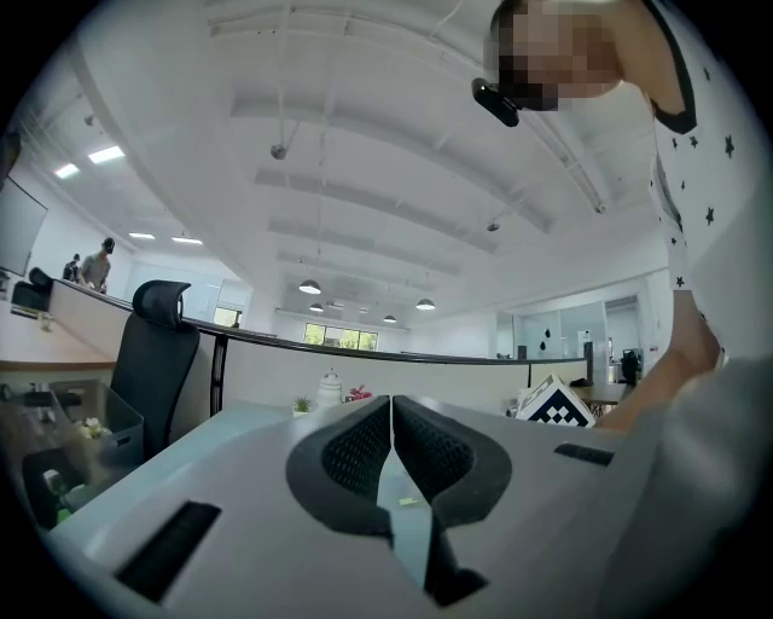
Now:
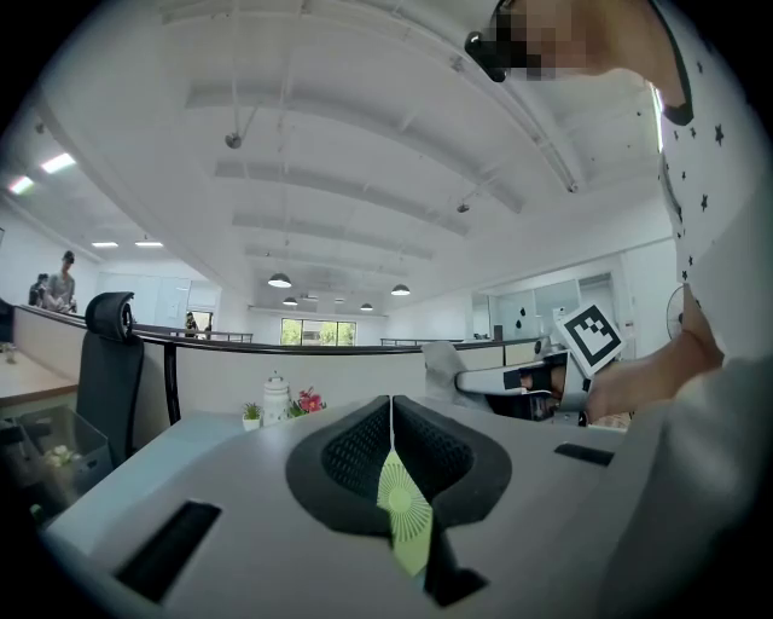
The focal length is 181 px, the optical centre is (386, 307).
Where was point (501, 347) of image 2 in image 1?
[527, 365]
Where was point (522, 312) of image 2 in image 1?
[547, 333]
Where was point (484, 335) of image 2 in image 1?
[507, 355]
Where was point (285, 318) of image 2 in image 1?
[309, 323]
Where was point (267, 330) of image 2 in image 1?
[291, 333]
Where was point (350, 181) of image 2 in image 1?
[384, 197]
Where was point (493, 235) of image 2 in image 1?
[520, 254]
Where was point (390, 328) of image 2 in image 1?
[412, 341]
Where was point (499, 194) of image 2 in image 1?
[528, 213]
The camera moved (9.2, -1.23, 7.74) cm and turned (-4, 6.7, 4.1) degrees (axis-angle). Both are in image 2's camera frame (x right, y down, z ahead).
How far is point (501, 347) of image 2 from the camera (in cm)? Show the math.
In image 1: (527, 365)
Lens distortion: too large to triangulate
Depth ≈ 113.3 cm
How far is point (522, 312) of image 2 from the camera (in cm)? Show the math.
In image 1: (547, 333)
Lens distortion: too large to triangulate
Depth ≈ 440.4 cm
